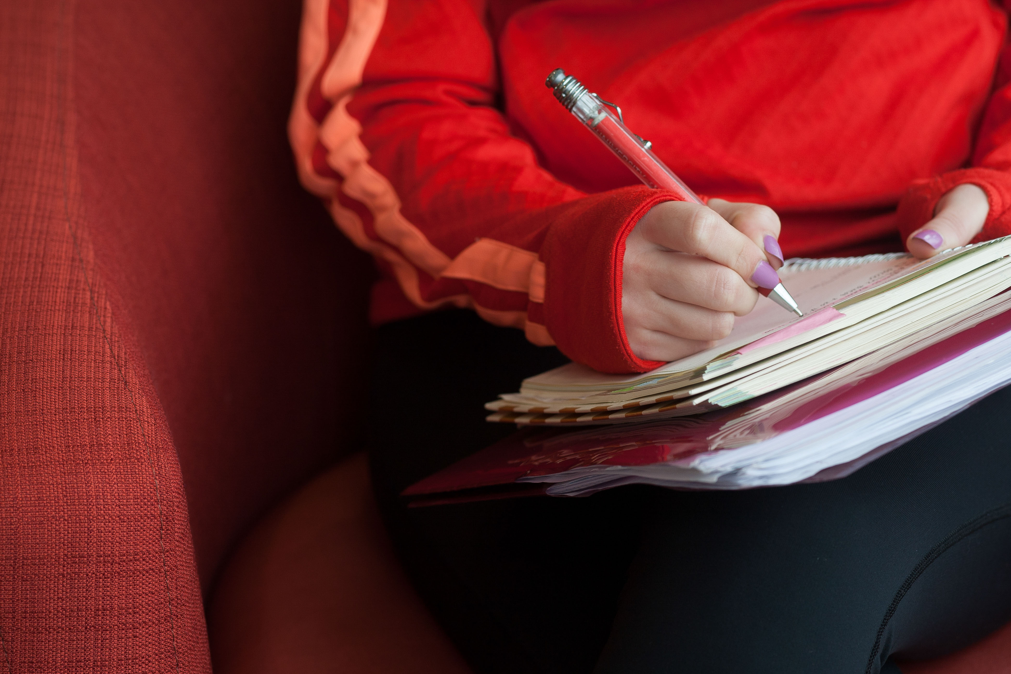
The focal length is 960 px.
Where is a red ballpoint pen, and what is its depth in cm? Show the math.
Location: (634, 150)
Edge pixels: (553, 72), (802, 314)
Apparent span = √((802 - 553)² + (314 - 72)²) = 347 px
True span ≈ 14.6 cm
Distance = focal length × true span / apparent span = 960 × 14.6 / 347 = 40.4 cm
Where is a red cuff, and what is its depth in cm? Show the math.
Location: (595, 276)
Edge pixels: (588, 365), (601, 193)
Apparent span = √((601 - 588)² + (365 - 193)²) = 172 px
True span ≈ 7.1 cm
Distance = focal length × true span / apparent span = 960 × 7.1 / 172 = 39.6 cm
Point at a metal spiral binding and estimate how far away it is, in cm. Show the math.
Location: (837, 262)
Edge pixels: (779, 269), (912, 256)
Apparent span = √((912 - 779)² + (269 - 256)²) = 134 px
True span ≈ 6.3 cm
Distance = focal length × true span / apparent span = 960 × 6.3 / 134 = 45.1 cm
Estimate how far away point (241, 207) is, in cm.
59.4
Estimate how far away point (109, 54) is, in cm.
51.7
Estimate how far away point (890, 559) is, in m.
0.376
